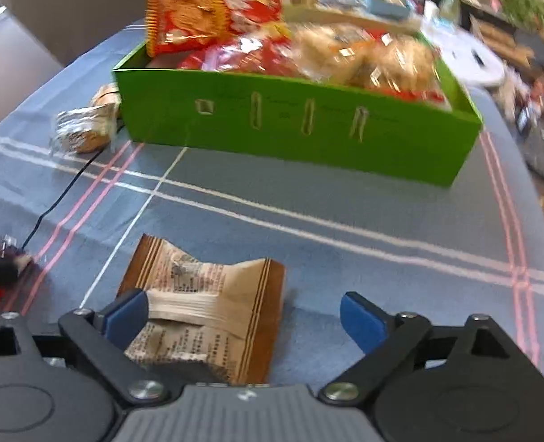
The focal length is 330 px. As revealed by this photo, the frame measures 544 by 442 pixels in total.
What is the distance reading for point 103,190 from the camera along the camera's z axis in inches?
8.68

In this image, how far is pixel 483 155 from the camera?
11.04 inches

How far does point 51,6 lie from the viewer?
0.507 metres

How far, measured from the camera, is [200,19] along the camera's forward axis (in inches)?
9.90

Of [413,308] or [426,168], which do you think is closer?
[413,308]

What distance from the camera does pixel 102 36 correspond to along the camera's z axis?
62.2cm

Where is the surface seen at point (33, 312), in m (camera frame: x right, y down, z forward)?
(-0.142, 0.056, 0.157)

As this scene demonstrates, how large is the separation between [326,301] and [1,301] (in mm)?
205

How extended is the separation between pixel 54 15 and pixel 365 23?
694mm

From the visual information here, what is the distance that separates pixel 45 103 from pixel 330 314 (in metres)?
0.359

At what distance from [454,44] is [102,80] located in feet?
3.181

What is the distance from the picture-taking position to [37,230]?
0.193 meters

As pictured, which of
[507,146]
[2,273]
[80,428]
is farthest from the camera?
[507,146]

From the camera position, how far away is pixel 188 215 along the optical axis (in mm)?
212

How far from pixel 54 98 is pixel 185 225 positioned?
0.256 m

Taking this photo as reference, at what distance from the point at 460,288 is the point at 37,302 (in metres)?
0.267

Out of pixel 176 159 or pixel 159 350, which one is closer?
pixel 159 350

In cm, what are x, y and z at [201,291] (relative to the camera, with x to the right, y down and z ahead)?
(-3.4, 3.5, 15.8)

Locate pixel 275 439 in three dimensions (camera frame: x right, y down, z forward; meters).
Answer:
(0.001, 0.034, 0.044)

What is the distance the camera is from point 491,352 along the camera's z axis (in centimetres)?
6.8

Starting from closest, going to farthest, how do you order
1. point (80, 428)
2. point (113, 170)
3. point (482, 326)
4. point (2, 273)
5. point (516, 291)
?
point (80, 428), point (482, 326), point (2, 273), point (516, 291), point (113, 170)

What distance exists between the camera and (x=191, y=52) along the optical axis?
0.258 meters

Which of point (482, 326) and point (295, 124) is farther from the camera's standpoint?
point (295, 124)
